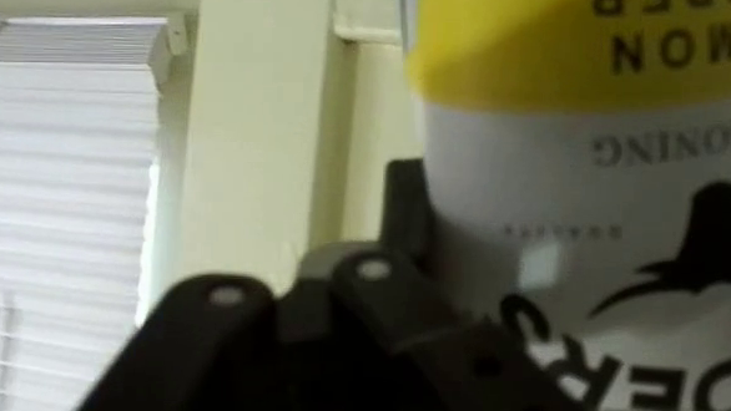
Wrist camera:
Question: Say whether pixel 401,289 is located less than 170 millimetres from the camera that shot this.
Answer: yes

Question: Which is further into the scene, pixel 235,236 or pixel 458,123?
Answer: pixel 235,236

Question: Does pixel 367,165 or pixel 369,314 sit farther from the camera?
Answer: pixel 367,165

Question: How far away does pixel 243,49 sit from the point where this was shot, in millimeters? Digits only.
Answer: 531

